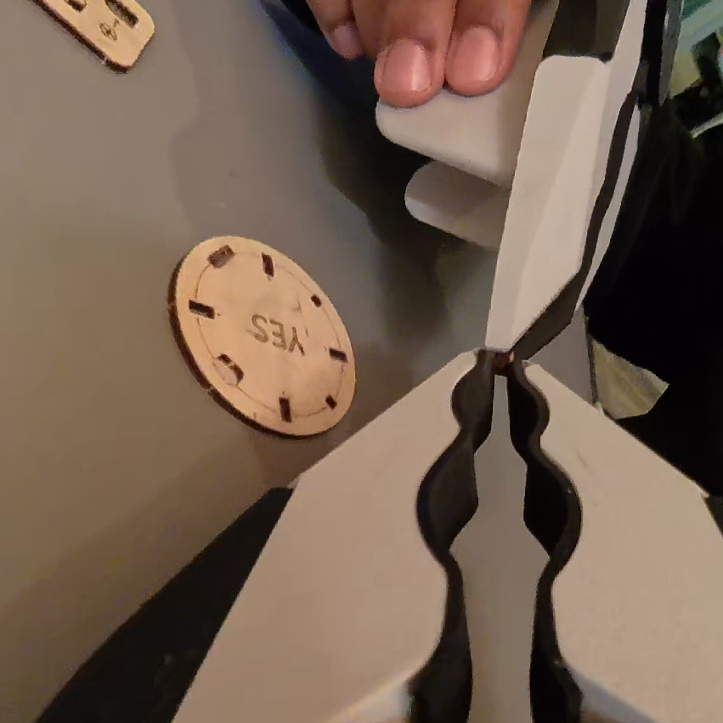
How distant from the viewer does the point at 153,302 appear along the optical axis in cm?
16.3

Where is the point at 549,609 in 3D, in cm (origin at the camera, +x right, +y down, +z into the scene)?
(2.2, 2.9, 7.3)

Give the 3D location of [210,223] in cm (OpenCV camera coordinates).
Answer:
(-3.4, -3.2, 18.6)

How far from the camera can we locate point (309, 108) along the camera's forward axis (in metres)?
0.243

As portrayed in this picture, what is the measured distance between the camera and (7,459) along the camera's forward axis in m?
0.127

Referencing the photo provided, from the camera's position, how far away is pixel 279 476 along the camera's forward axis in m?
0.165

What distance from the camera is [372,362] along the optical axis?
210 mm

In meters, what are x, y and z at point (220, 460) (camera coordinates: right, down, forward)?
(-0.028, 0.022, 0.156)

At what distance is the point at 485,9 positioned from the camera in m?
0.165

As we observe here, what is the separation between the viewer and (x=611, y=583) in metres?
0.075

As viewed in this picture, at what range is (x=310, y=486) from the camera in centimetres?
10.1

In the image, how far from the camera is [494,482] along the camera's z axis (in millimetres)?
231
